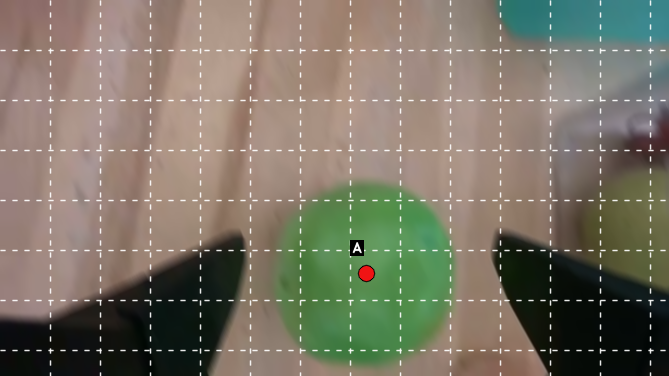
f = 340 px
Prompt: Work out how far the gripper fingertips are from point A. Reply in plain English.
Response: About 1.3 centimetres straight-line.

